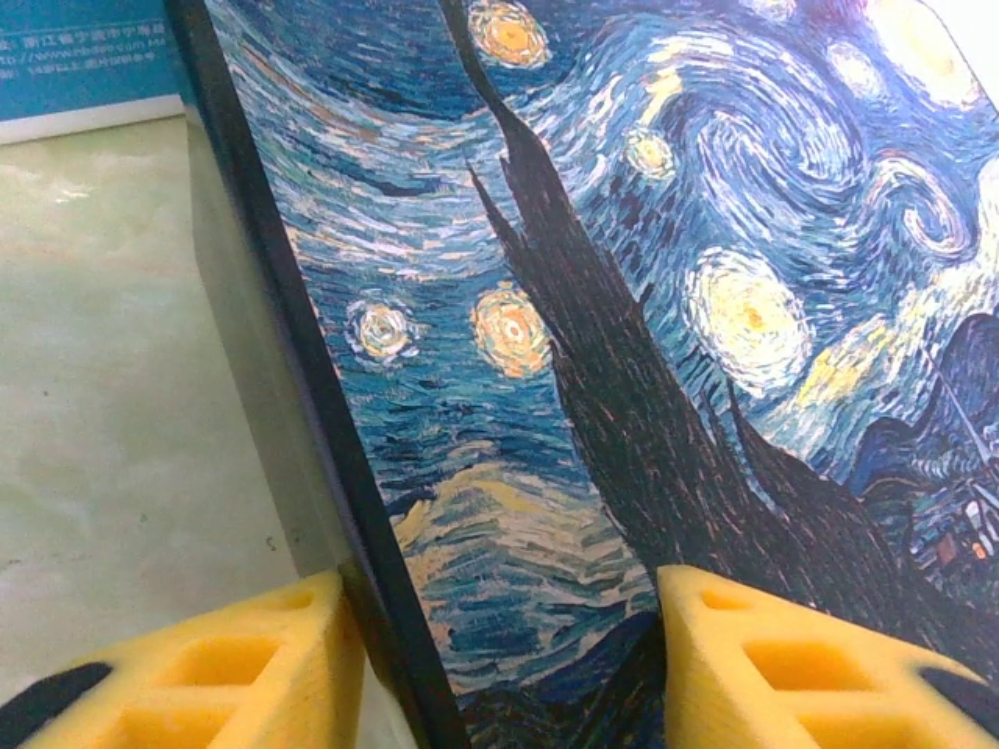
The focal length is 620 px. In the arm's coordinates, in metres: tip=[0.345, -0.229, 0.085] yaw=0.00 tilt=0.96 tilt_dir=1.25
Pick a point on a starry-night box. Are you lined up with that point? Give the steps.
Starry-night box: at (626, 314)
Going straight down, the gripper lands at: (506, 565)
Gap right in the picture ≈ 0.017 m
Gap up in the picture ≈ 0.041 m
Picture right, in the arm's axes = (cos(yaw), sin(yaw)) = (cos(0.00), sin(0.00)) = (1.000, 0.000)
Picture up, in the arm's axes = (-sin(yaw), cos(yaw)) = (0.000, 1.000)
Move = gap right * picture right + gap up * picture up = 0.017 * (1.000, 0.000) + 0.041 * (0.000, 1.000) = (0.017, 0.041) m
Target = tip + move = (0.345, -0.229) + (0.017, 0.041) = (0.362, -0.188) m
Length of the move = sqrt(0.017^2 + 0.041^2) = 0.044 m
Lined up (within 0.02 m)? 0.044 >= 0.02, so no
